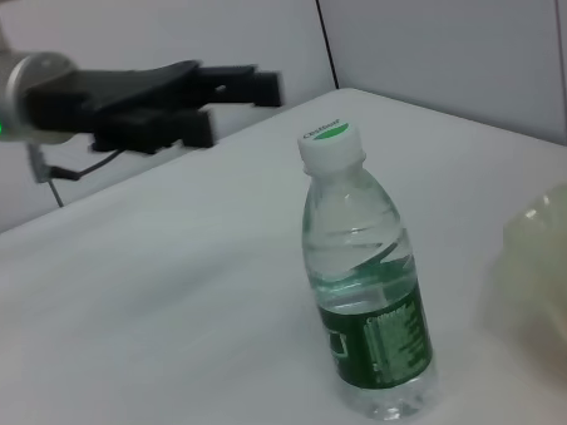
Q: what is distance of the plate at pixel x=563, y=252 to the camera
[A] 20 inches [B] 12 inches [C] 33 inches [D] 7 inches
A: A
Q: closest to cam between the spot at pixel x=478, y=196 and the bottle at pixel x=365, y=291?
[A] the spot at pixel x=478, y=196 [B] the bottle at pixel x=365, y=291
A: B
Q: how much behind the spot at pixel x=310, y=230 is the spot at pixel x=307, y=340
[A] 5 inches [B] 9 inches
A: A
Q: Which is closer to where the photo was taken from, the spot at pixel x=92, y=157 or the spot at pixel x=33, y=90?
[A] the spot at pixel x=92, y=157 [B] the spot at pixel x=33, y=90
A: B
Q: Now determine: the spot at pixel x=174, y=38 or the spot at pixel x=85, y=385, which is farther from the camera?
[A] the spot at pixel x=85, y=385 [B] the spot at pixel x=174, y=38
A: B
Q: Let me check the distance from the plate at pixel x=563, y=252 to the spot at pixel x=310, y=230.
[A] 8 inches [B] 19 inches [C] 5 inches [D] 12 inches
A: A
